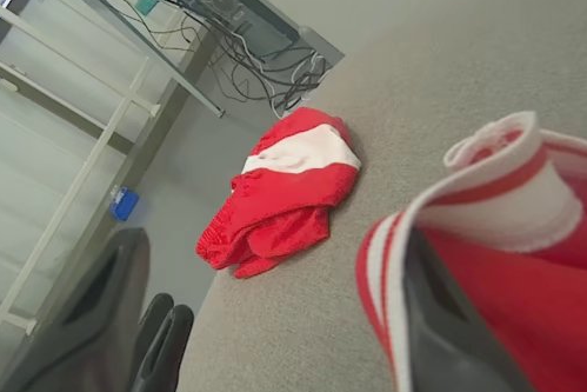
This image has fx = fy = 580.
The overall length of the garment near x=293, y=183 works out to 16.9 centimeters.
